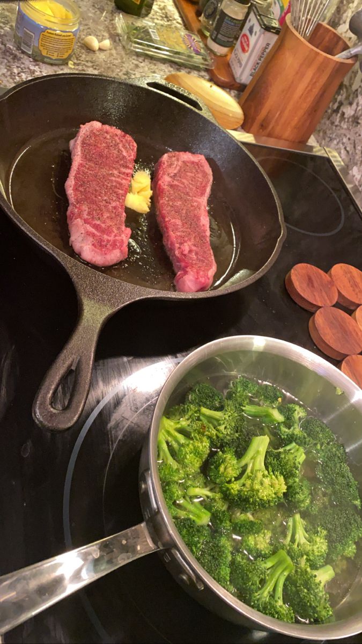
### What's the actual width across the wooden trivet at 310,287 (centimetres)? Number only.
6.4

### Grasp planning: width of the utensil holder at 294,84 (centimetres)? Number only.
10.5

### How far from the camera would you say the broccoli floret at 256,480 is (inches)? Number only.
19.2

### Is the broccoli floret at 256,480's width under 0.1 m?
Yes

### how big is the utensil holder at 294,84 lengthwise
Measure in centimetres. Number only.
17.3

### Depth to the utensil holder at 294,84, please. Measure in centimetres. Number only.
78.6

